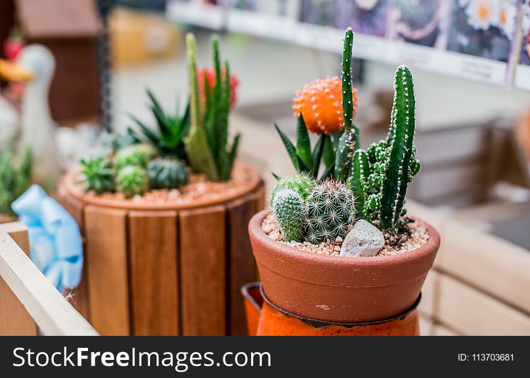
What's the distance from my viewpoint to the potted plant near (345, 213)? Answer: Approx. 89.5 centimetres
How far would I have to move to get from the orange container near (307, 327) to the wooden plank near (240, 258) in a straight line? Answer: Approx. 23.4 centimetres
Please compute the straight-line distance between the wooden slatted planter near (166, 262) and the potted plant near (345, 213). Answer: Approx. 26.7 centimetres
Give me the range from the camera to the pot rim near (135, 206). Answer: Approx. 106.5 centimetres
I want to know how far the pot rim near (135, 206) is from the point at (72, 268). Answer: Approx. 9.7 centimetres
